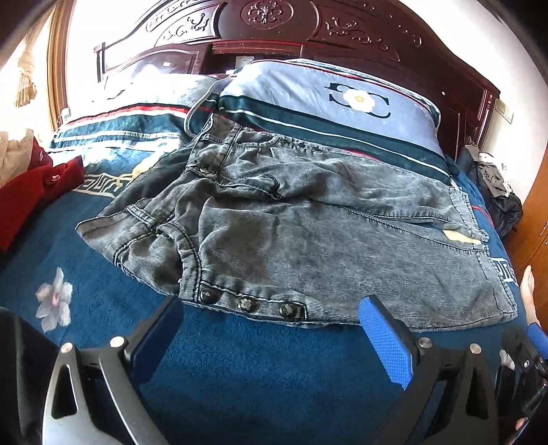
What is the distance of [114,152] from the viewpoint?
37.5 centimetres

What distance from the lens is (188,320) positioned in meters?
0.15

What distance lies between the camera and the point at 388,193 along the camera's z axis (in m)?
0.30

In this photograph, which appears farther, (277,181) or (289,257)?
(277,181)

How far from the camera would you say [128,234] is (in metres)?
0.17

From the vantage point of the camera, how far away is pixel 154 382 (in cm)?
10.7

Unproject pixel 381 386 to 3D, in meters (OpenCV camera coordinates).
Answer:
(0.090, 0.123, 0.120)

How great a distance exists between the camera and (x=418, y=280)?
201 mm

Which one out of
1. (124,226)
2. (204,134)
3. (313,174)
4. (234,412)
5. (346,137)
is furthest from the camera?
(346,137)

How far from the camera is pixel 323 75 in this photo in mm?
446

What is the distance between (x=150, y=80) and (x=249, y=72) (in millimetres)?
293

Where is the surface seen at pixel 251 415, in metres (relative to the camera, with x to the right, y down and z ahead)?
(-0.013, 0.121, 0.103)

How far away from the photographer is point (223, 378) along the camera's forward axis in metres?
0.12

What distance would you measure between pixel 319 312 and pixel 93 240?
0.732ft

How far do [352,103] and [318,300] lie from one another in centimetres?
49.1

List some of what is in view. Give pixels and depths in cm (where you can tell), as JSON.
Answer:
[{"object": "carved dark-red wooden headboard", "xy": [274, 30]}, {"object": "red garment", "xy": [30, 195]}, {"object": "faded grey-black denim pants", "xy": [308, 219], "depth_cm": 25.9}, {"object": "striped pale-blue pillow", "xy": [328, 99], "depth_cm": 42.4}]

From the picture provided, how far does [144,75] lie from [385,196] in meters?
1.02

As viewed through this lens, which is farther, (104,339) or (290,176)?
(290,176)
